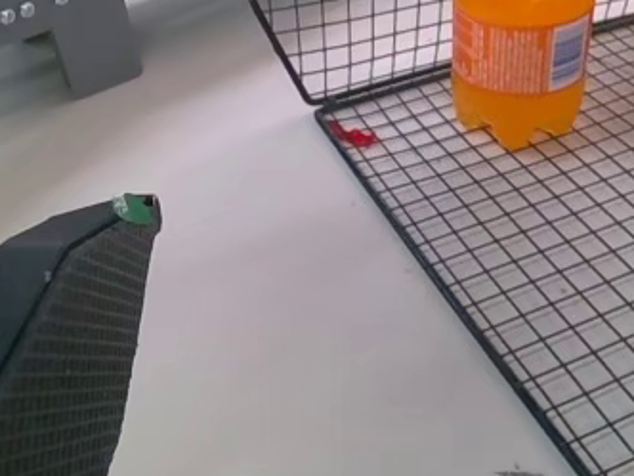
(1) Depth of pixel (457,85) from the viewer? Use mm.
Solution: 341 millimeters
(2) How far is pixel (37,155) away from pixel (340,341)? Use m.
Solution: 0.201 meters
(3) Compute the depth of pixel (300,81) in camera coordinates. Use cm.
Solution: 38.9 centimeters
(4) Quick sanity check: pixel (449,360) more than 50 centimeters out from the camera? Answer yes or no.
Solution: No
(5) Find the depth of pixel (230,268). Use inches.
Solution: 12.1 inches
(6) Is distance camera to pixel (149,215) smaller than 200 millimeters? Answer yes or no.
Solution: Yes
